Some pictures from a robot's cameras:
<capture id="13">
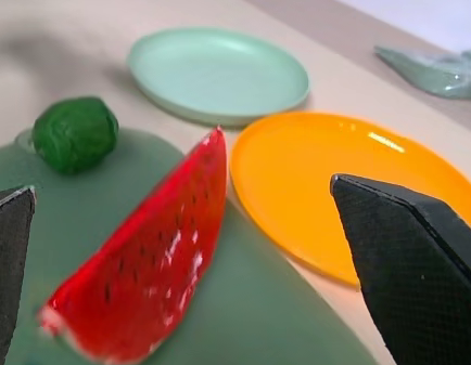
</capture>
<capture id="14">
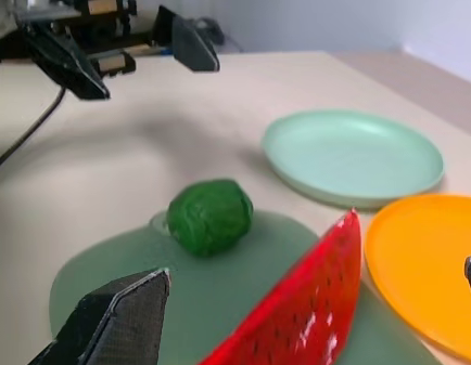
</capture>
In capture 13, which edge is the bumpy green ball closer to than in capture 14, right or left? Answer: left
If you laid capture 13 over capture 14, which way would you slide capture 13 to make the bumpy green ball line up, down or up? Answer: down
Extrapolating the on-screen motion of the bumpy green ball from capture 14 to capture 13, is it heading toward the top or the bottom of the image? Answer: the top
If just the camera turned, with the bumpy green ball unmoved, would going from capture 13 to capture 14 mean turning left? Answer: yes
